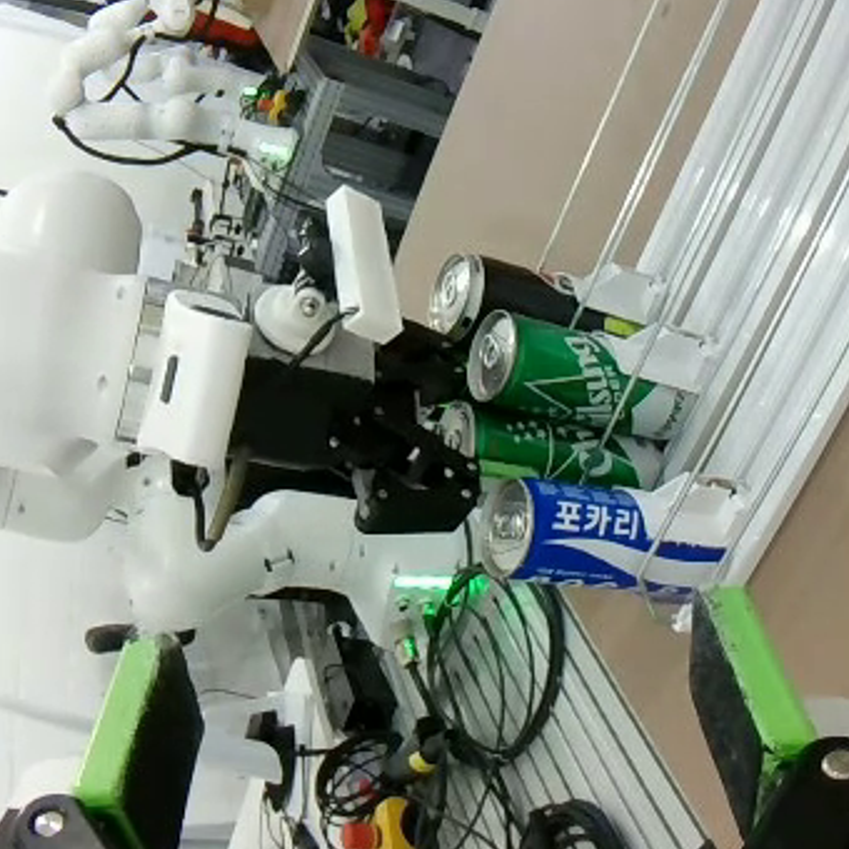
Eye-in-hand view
<question>check: width of the green can near <540, 370> < 3 cm? Format: JSON</question>
<answer>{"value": false}</answer>
<question>For this image, determine the depth of the green can near <540, 370>. [centimeters] Format: JSON</question>
<answer>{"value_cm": 48.5}</answer>
